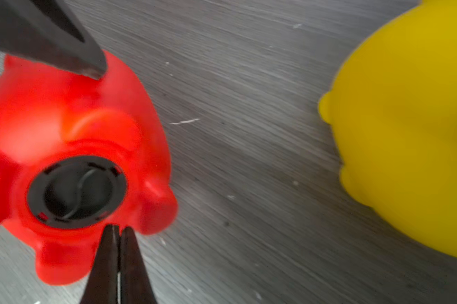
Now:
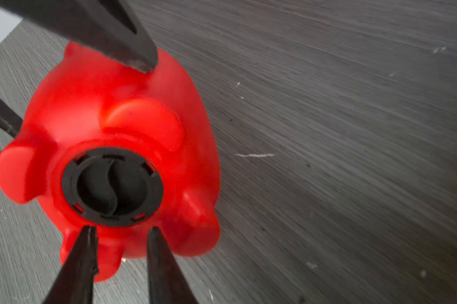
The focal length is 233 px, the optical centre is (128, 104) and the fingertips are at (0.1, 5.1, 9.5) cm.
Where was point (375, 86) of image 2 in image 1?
[262, 56]
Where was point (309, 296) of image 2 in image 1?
[231, 219]
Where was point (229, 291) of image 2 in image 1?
[176, 234]
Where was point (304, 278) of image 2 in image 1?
[227, 207]
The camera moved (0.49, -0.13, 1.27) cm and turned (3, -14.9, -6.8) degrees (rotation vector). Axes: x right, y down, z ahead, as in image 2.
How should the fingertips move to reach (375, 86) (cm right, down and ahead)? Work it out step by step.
Same point in image 1: (262, 56)
Lens distortion: small
With the camera's turn undone = (262, 56) rotated by (-3, 14.9, 6.8) degrees = (363, 83)
Disparity in x = 363 − 375 = -12 px
Pixels from centre = 363 − 128 = 235 px
Depth = (focal length × move right − pixels from centre × move ahead) ÷ disparity = (233 × 0.49 − 235 × 1.27) ÷ (-12) = (114.17 − 298.45) ÷ (-12) = -184.28 ÷ (-12) = 15.4 cm
Right of the camera = (x − centre x) × depth ÷ focal length = (375 − 128) × 15.4 ÷ 233 = 16.3 cm
Down from the camera = (y − centre y) × depth ÷ focal length = (86 − 104) × 15.4 ÷ 233 = -1.2 cm
Offset = (right, down, depth) − fingertips = (16.3, -1.2, 15.4) − (0.1, 5.1, 9.5) = (16.2, -6.3, 5.9) cm
If I closed now, would that point be between the fingertips? no
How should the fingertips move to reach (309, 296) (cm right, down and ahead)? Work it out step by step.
Same point in image 1: (231, 219)
Lens distortion: small, but non-square pixels can throw off triangulation
Depth ≈ 12.0 cm
Right of the camera ≈ 9.4 cm
Down from the camera ≈ 9.3 cm
Offset = (right, down, depth) − fingertips = (9.4, 9.3, 12.0) − (0.1, 5.1, 9.5) = (9.3, 4.2, 2.5) cm
If I closed now, would that point be between the fingertips? no
